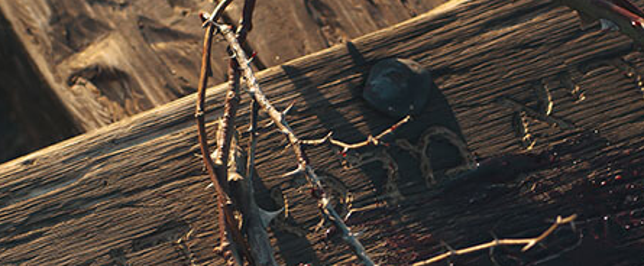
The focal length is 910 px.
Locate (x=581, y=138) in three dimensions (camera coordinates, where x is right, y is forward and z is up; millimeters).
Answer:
(614, 2111, -11)

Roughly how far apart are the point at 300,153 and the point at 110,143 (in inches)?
25.7

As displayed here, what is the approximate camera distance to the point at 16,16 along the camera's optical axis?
2617 mm

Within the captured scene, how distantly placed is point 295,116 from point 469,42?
0.46 meters

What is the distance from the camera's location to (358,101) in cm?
218

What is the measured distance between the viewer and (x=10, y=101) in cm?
312

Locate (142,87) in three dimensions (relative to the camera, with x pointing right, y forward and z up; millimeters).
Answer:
(-466, 2473, 119)

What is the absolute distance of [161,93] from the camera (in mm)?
2463

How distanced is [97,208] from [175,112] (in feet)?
0.94

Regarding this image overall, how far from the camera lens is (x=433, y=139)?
7.02 ft

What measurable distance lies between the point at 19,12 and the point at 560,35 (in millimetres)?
1467

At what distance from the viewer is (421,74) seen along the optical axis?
216cm

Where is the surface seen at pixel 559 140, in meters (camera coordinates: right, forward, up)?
(0.56, 2.11, -0.02)

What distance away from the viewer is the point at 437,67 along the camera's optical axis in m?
2.19

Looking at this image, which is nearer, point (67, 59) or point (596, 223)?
point (596, 223)

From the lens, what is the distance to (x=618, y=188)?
207 cm

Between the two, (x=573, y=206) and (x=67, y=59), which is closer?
(x=573, y=206)

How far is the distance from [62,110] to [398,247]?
1020mm

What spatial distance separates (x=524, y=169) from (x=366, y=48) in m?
0.48

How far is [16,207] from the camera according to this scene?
7.18ft
